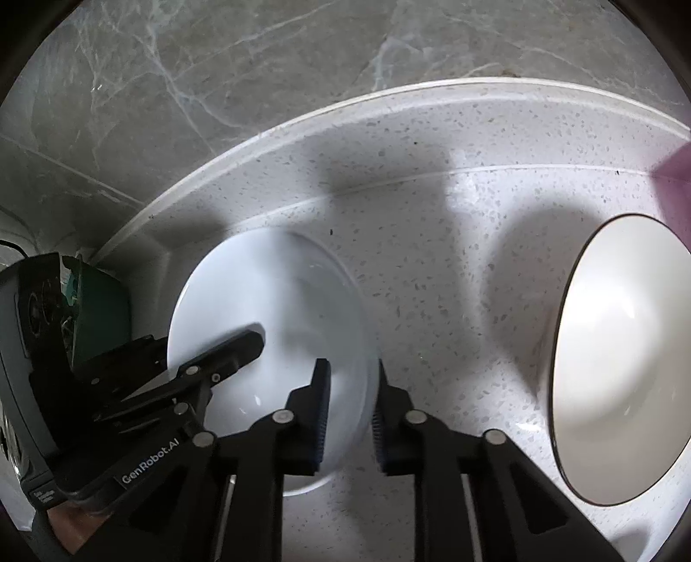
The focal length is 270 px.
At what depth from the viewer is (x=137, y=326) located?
9.36 inches

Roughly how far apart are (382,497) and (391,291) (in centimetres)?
11.7

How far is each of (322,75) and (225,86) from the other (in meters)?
0.046

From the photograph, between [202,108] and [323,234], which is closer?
[202,108]

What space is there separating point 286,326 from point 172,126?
5.41 inches

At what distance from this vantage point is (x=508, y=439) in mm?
62

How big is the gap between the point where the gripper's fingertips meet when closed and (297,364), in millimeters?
38

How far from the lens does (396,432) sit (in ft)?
0.242

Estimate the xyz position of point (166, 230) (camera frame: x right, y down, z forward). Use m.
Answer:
(-0.159, -0.061, 0.190)

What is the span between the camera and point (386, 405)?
0.086 meters

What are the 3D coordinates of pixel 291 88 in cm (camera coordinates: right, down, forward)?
(-2.6, -9.9, 9.4)

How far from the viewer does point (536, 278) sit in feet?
0.364

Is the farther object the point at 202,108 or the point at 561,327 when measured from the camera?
the point at 202,108

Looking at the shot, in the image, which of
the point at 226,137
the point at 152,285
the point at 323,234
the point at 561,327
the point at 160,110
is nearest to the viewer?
the point at 561,327

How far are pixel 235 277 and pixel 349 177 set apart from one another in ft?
0.291

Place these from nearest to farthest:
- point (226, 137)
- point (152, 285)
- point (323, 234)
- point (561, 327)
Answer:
point (561, 327)
point (226, 137)
point (323, 234)
point (152, 285)

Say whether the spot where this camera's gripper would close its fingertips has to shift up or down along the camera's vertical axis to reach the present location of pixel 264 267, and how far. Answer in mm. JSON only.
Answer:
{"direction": "up", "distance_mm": 53}

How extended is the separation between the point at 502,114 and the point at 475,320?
0.106 metres

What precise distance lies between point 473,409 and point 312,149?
0.517 ft

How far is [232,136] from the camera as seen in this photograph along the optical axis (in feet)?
0.395

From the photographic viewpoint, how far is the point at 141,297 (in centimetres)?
24.2

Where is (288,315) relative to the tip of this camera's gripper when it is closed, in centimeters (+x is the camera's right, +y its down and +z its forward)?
(-3.4, -2.7, 2.0)

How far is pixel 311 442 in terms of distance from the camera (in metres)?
0.071

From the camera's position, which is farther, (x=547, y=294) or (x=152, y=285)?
(x=152, y=285)

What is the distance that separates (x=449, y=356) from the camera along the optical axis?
122mm

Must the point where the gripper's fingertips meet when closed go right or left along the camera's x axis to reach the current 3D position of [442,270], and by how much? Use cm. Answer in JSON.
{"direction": "right", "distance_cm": 4.9}

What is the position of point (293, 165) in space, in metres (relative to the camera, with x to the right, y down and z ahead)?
(-0.030, -0.077, 0.138)
